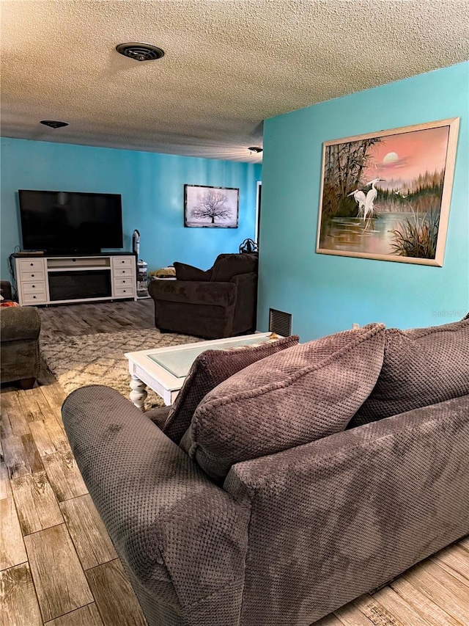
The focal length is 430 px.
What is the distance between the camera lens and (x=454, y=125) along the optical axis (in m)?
2.71

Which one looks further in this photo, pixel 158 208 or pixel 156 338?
pixel 158 208

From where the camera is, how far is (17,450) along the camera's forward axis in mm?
2336

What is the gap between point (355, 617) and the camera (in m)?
1.38

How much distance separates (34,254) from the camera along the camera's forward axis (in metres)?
5.68

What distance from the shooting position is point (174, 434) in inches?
51.8

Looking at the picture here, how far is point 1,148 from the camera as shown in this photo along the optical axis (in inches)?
225

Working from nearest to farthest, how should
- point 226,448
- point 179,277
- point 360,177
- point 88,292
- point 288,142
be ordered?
point 226,448 → point 360,177 → point 288,142 → point 179,277 → point 88,292

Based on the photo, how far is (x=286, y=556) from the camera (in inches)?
40.9

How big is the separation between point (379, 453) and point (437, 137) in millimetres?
2459

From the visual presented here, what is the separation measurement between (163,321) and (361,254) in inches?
91.4

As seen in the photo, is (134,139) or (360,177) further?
(134,139)

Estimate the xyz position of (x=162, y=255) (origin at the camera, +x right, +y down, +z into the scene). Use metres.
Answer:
(-1.19, -0.96, 7.08)

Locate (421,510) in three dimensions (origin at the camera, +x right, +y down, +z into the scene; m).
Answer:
(0.58, 0.62, 1.34)

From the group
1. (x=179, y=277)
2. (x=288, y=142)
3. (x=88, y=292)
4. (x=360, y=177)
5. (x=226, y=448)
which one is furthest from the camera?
(x=88, y=292)

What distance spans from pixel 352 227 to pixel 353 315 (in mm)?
725

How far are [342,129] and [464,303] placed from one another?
1710 millimetres

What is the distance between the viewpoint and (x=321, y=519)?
1.07 metres

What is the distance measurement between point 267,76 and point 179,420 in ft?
8.48

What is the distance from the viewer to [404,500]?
1.27 metres

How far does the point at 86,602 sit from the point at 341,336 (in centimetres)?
122

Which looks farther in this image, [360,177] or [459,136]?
[360,177]

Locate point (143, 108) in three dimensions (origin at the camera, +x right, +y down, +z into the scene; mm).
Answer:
(-825, -1864, 3910)
